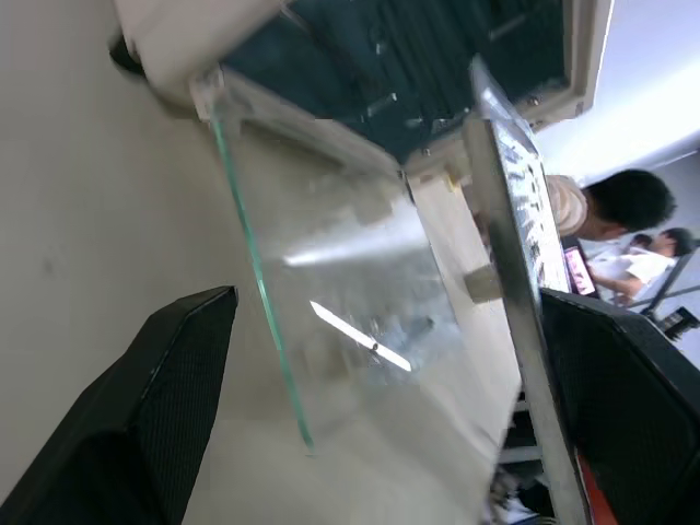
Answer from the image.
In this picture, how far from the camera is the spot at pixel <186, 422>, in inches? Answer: 2.8
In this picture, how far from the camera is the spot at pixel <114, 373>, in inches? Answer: 2.5
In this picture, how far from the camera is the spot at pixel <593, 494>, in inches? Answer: 3.0
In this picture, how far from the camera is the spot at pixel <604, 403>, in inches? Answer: 2.8
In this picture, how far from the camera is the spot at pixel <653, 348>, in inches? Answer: 2.6
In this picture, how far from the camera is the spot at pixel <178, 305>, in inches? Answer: 3.1
